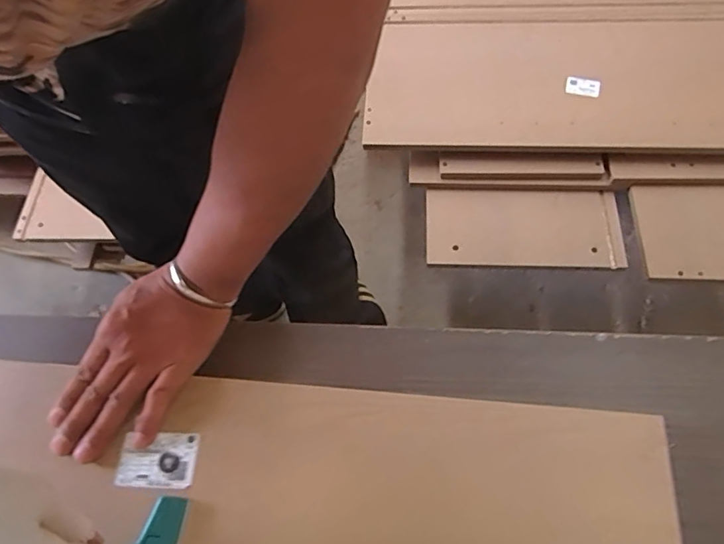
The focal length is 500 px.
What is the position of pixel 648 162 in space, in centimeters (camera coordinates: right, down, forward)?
(51.2, -19.6, 90.3)

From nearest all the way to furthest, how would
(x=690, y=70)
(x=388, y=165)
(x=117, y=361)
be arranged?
(x=117, y=361) → (x=690, y=70) → (x=388, y=165)

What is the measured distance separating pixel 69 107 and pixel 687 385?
1.952ft

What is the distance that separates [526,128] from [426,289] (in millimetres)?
405

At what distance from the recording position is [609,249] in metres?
0.879

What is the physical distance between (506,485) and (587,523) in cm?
5.8

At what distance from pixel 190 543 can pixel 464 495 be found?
19.8cm

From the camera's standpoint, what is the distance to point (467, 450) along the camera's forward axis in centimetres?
37.0

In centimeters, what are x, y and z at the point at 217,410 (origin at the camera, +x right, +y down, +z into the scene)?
(-11.5, 11.1, 40.4)

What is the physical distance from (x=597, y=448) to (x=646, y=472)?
37 mm

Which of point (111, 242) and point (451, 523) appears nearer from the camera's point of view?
point (451, 523)

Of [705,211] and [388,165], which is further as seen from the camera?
[388,165]

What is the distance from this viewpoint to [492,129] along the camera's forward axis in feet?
3.122

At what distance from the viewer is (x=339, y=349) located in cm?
43.7

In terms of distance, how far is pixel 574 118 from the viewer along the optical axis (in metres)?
0.935

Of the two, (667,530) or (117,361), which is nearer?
(667,530)

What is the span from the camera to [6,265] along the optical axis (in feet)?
4.076

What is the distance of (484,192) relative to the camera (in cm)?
95.7

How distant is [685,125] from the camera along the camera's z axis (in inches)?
36.20

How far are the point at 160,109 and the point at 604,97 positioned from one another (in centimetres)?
82.0

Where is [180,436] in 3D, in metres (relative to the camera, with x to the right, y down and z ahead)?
(-0.143, 0.130, 0.397)

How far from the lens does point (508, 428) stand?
0.372m

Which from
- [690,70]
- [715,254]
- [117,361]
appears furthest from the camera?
[690,70]
